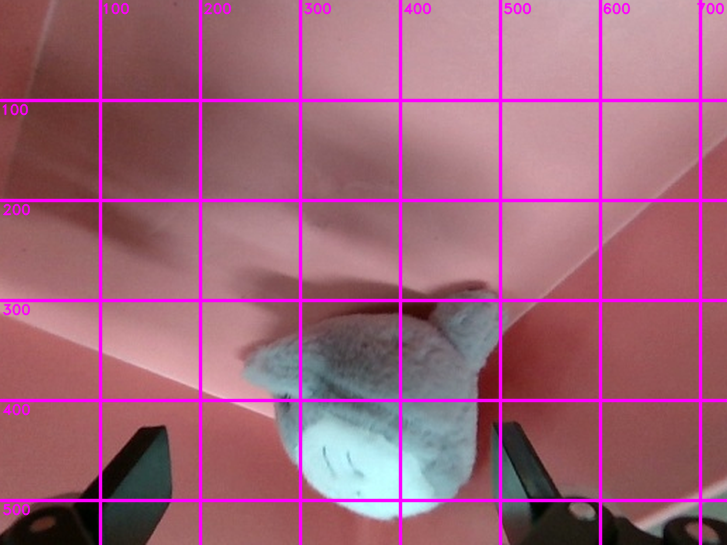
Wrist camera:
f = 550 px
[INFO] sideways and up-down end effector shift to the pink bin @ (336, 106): Right: 0.1 centimeters and up: 10.1 centimeters.
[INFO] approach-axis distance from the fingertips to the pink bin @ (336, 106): 3.7 centimeters.
